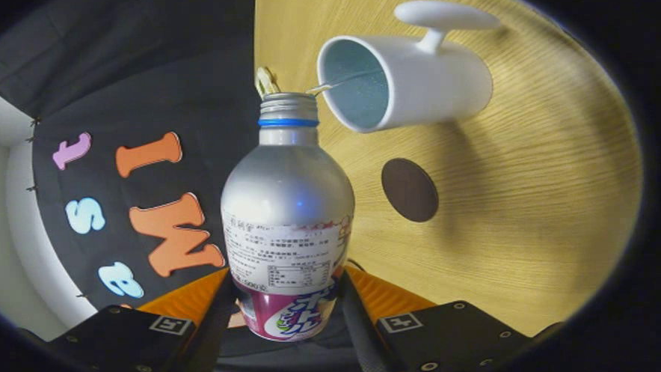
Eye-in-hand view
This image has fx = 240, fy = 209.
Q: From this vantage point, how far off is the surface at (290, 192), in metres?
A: Its depth is about 0.092 metres.
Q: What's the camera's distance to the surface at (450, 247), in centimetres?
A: The surface at (450, 247) sits about 20.3 centimetres away.
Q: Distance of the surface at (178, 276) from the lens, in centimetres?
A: Maybe 59.8 centimetres.
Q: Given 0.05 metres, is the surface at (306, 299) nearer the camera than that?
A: Nope
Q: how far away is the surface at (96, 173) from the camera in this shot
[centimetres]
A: Roughly 47.9 centimetres.
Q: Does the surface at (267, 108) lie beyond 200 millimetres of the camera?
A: Nope
